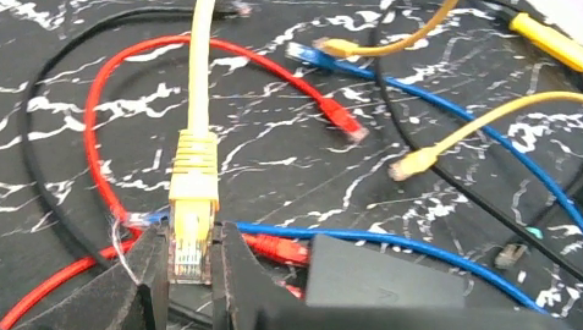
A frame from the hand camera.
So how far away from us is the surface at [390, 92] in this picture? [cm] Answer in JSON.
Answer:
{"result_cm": 46.4}
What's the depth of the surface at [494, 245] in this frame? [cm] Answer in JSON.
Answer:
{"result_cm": 40.4}
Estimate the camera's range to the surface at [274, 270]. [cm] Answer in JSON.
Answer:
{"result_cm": 33.8}
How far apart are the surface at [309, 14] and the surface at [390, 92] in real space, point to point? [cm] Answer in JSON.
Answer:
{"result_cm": 10.5}
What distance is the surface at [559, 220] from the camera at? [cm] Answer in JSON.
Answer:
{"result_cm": 43.8}
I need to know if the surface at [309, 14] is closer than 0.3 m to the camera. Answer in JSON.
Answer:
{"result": false}
